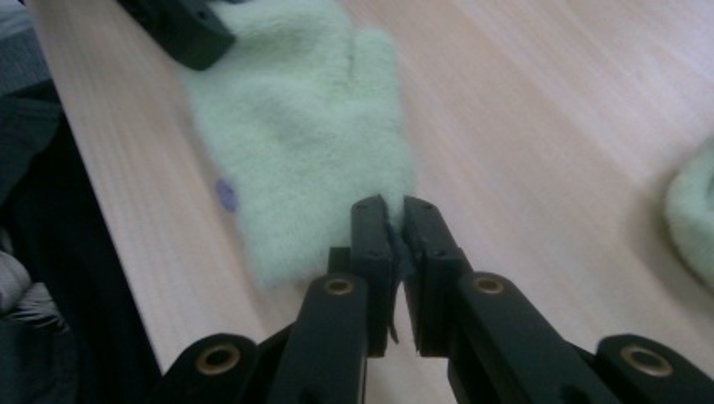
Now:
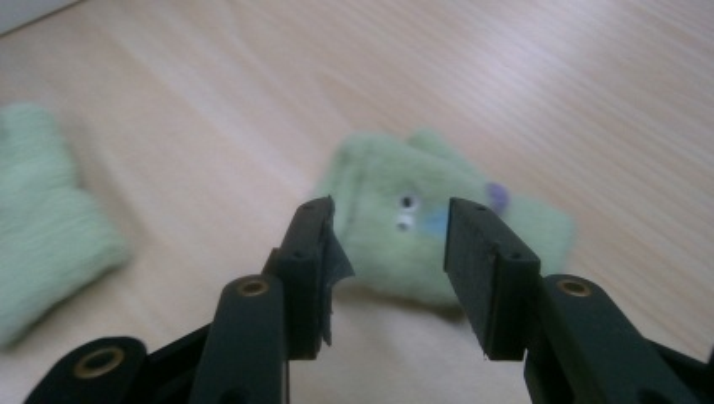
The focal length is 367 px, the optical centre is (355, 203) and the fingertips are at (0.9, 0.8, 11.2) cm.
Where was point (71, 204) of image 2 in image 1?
[395, 152]
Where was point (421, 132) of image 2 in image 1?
out of view
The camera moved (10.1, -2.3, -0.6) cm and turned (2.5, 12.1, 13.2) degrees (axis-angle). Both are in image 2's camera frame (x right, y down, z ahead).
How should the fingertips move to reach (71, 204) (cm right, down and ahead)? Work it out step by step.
In image 1: (395, 152)
Lens distortion: small
With the camera's turn undone = (395, 152) rotated by (-2.5, -12.1, -13.2) degrees = (307, 169)
Parallax in x = 307 − 71 = 236 px
Pixels from centre = 307 − 355 = -48 px
Depth = (focal length × move right − pixels from centre × move ahead) ÷ parallax = (367 × 10.1 − (-48) × (-0.6)) ÷ 236 = (3706.7 − 28.8) ÷ 236 = 3677.9 ÷ 236 = 15.6 cm
Right of the camera = (x − centre x) × depth ÷ focal length = (71 − 355) × 15.6 ÷ 367 = -12.1 cm
Down from the camera = (y − centre y) × depth ÷ focal length = (204 − 203) × 15.6 ÷ 367 = 0.0 cm
Offset = (right, down, depth) − fingertips = (-12.1, 0.0, 15.6) − (0.9, 0.8, 11.2) = (-13.0, -0.8, 4.4) cm
Would the fingertips close on that exact spot? no
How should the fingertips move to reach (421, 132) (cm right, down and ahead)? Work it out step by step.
In image 1: out of view, so can't triangulate
Depth ≈ 19.2 cm
Right of the camera = (x − centre x) × depth ÷ focal length = (421 − 355) × 19.2 ÷ 367 = 3.5 cm
Down from the camera = (y − centre y) × depth ÷ focal length = (132 − 203) × 19.2 ÷ 367 = -3.7 cm
Offset = (right, down, depth) − fingertips = (3.5, -3.7, 19.2) − (0.9, 0.8, 11.2) = (2.6, -4.5, 8.0) cm
Would the fingertips close on that exact spot? no
